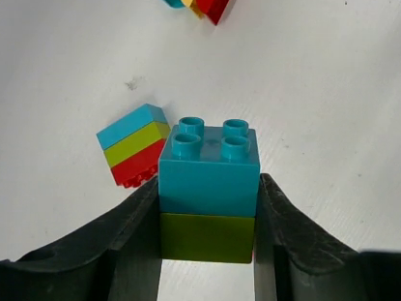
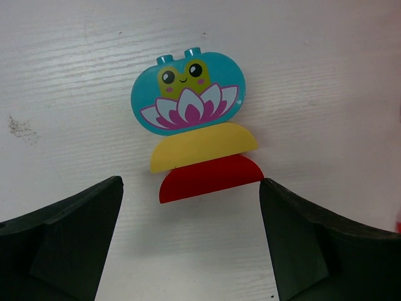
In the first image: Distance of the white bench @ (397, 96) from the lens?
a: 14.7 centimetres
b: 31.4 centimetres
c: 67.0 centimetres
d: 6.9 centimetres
b

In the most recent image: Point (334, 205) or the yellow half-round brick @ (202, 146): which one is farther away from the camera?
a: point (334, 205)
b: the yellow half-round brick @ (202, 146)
a

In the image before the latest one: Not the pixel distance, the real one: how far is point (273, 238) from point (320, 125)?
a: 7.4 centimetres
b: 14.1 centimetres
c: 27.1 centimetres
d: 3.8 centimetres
c

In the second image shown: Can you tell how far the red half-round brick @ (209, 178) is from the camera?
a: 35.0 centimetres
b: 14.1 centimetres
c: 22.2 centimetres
b

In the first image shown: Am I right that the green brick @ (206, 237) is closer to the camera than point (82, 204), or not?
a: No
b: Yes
b

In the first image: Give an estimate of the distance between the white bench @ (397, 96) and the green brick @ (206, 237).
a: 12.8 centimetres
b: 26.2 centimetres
b

